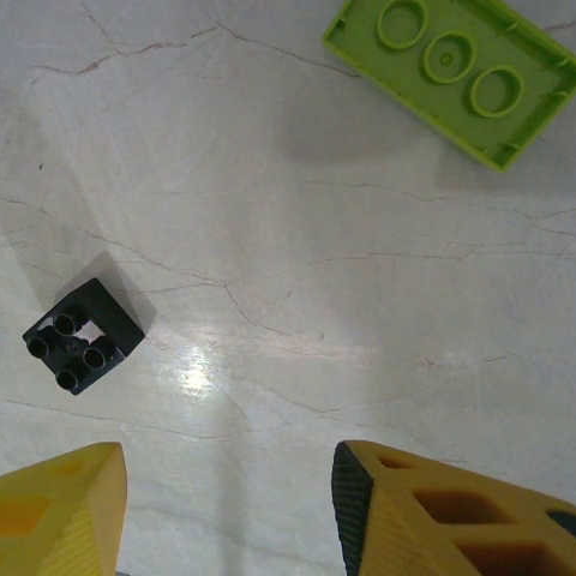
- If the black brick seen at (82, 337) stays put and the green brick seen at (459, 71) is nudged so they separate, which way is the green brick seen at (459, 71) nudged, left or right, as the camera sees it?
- right
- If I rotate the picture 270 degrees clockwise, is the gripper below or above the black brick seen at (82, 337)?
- above
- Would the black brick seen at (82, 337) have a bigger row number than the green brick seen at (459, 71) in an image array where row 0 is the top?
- yes
